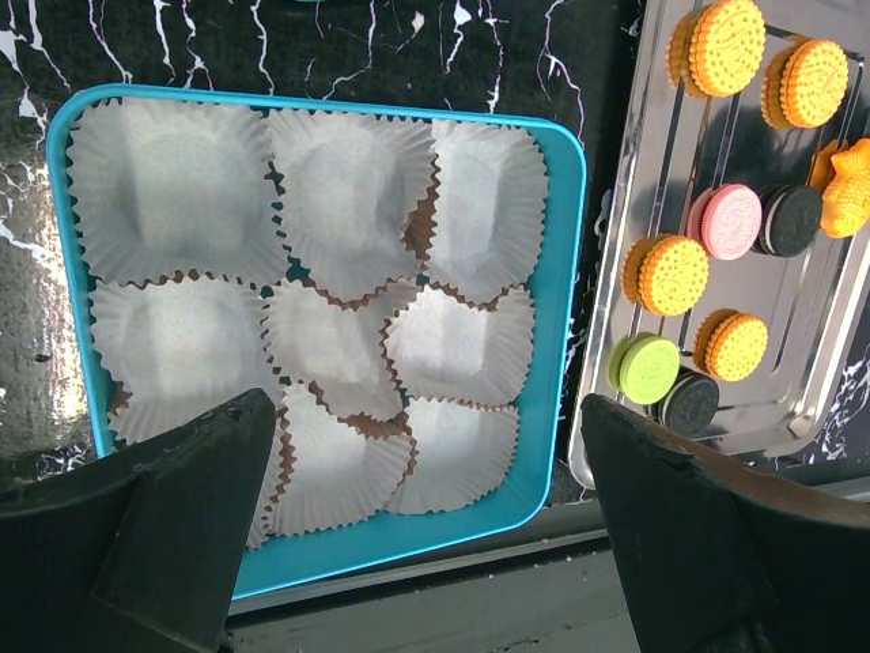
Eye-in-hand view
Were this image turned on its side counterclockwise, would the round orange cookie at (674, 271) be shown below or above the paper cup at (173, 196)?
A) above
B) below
A
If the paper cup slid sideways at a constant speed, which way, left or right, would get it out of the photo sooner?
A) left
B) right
A
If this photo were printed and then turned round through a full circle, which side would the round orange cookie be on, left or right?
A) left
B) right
B
